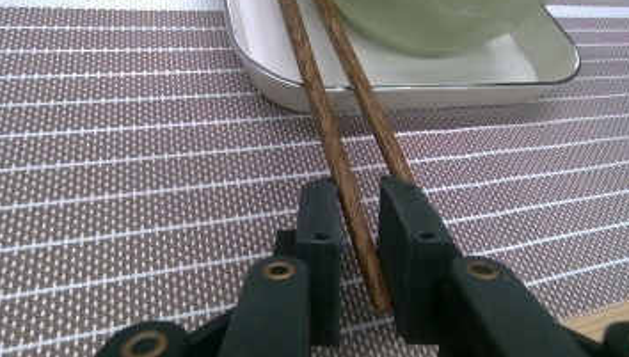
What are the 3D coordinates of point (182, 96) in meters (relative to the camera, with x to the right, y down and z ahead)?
(-0.047, -0.029, 0.139)

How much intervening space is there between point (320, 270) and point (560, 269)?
3.97 inches

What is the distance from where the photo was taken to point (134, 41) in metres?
0.150

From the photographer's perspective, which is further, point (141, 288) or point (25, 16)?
point (25, 16)

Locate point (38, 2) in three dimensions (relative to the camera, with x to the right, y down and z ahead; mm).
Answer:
(-107, -68, 151)

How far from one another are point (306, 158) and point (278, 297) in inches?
3.08

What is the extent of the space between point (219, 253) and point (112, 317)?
0.031 meters

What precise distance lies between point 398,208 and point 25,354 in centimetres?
9.2

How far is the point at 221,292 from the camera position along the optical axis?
0.343 feet

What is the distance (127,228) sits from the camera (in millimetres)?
109

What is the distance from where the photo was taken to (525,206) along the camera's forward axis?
0.461ft

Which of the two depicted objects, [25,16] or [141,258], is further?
[25,16]

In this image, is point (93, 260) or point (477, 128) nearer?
point (93, 260)

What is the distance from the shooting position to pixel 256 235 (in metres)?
0.115

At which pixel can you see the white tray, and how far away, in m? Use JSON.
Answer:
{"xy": [439, 86], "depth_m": 0.141}

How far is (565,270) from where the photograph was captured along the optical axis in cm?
12.8

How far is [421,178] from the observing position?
0.455 feet

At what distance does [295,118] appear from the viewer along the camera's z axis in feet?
0.472
